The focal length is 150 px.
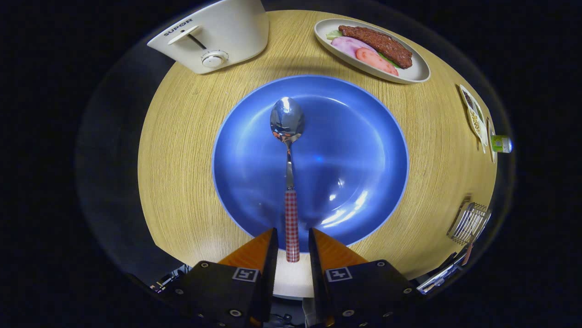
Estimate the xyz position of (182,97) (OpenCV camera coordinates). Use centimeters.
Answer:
(-18.6, -13.4, 18.3)

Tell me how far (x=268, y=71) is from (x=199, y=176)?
18.7cm

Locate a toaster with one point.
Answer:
(216, 33)

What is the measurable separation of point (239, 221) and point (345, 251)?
11.1 cm

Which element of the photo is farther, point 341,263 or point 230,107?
point 230,107

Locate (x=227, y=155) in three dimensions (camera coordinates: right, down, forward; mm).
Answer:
(-68, -11, 152)

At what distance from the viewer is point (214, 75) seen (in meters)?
0.171

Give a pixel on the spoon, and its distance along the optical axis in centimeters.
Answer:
(288, 150), 15.7 centimeters

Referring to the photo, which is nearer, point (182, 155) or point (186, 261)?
point (182, 155)

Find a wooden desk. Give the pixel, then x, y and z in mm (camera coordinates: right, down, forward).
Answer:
[180,150], at (-171, -26, 187)

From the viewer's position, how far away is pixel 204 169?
18.1 centimetres

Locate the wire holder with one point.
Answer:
(469, 223)

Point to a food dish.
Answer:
(373, 47)

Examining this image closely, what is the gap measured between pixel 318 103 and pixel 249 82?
98 mm

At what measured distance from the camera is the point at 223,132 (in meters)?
0.145

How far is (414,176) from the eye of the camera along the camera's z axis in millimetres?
151

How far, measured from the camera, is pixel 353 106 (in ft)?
0.478

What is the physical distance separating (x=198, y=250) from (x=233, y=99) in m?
0.319

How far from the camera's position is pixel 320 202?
158mm

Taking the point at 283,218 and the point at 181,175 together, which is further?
the point at 181,175

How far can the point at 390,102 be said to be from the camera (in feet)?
0.487

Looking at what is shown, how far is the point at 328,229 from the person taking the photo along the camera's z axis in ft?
0.511
